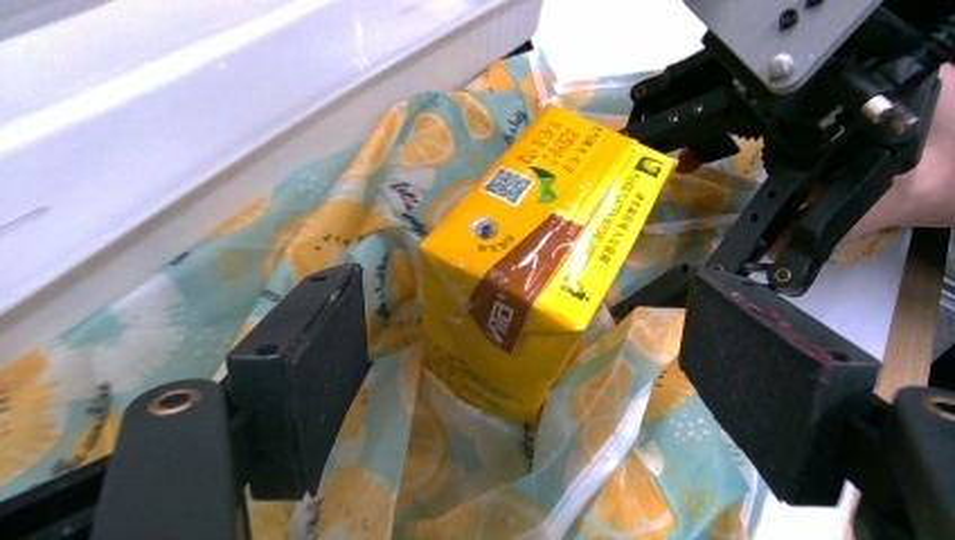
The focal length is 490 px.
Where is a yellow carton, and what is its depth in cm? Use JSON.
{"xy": [525, 250], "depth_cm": 10.9}
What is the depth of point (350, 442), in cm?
14.3
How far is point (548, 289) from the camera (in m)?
0.104
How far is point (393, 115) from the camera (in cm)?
19.4
